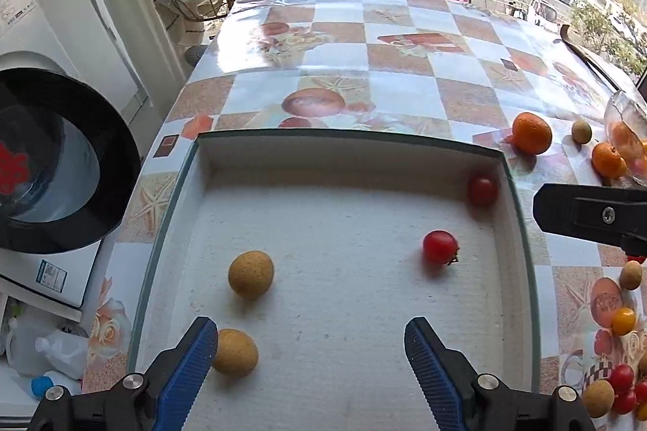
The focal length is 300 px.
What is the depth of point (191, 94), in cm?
26.1
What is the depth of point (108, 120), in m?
0.367
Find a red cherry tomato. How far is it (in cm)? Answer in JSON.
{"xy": [440, 248], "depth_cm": 15.6}
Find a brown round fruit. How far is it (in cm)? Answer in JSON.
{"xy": [252, 272], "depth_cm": 15.0}
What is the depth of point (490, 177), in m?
0.172
